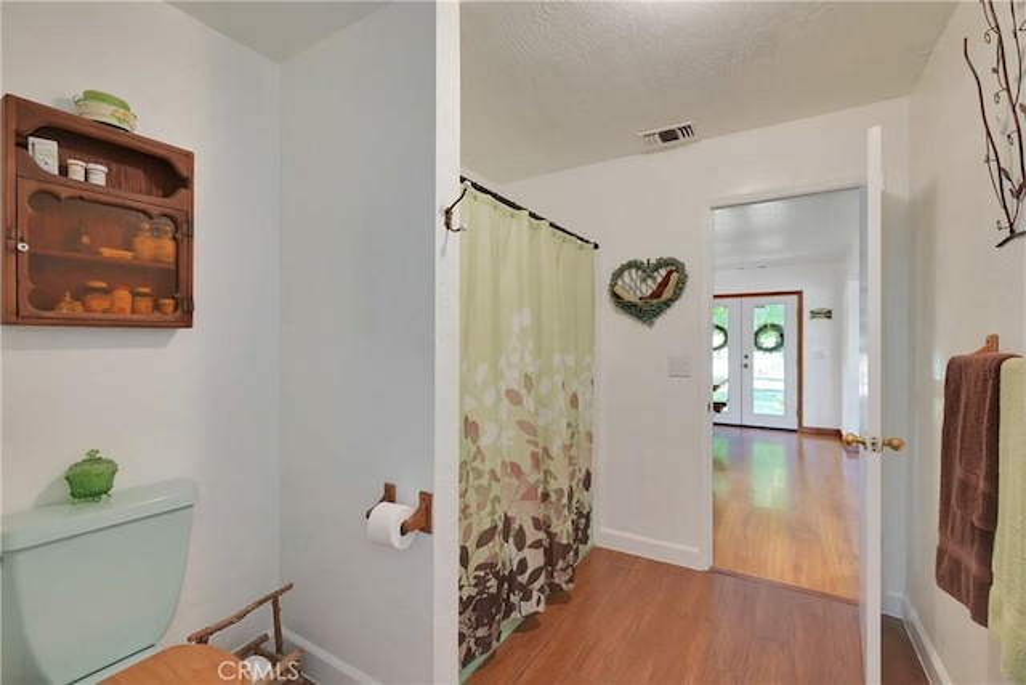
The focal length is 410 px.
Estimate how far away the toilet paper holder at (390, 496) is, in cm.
121.7
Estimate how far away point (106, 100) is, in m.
1.174
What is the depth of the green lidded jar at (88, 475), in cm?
112.2
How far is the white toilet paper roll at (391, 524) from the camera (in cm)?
120.3
